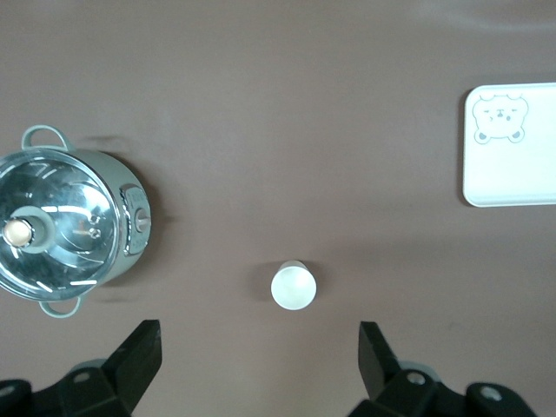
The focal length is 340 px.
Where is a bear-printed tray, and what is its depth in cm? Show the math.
Position in the image: (510, 119)
Edges: (509, 85), (509, 205)
Span in pixels = 205 - 85 = 120 px
Physical span ≈ 22.1 cm
Distance from the camera = focal length · physical span / span in pixels = 340 · 22.1 / 120 = 62.6 cm
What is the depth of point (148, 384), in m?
0.138
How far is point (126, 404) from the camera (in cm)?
12.4
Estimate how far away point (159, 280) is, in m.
0.669
